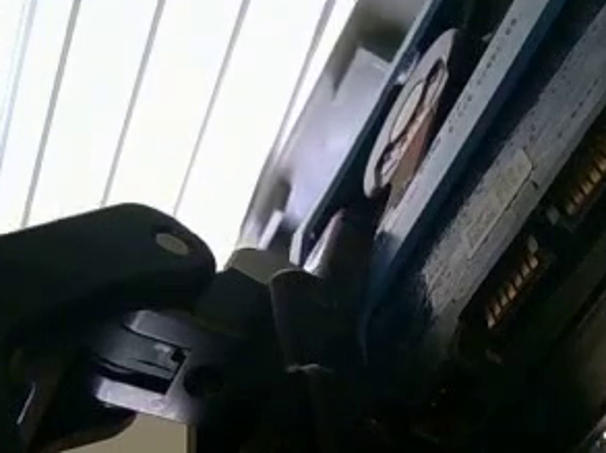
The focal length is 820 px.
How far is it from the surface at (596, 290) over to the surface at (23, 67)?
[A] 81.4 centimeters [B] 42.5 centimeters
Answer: [B] 42.5 centimeters
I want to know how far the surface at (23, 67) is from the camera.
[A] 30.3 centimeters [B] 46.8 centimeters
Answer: [B] 46.8 centimeters
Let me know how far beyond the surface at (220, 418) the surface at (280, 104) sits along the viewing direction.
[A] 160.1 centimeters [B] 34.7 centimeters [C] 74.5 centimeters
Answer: [B] 34.7 centimeters
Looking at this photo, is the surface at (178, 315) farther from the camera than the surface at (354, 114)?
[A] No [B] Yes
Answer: [A] No
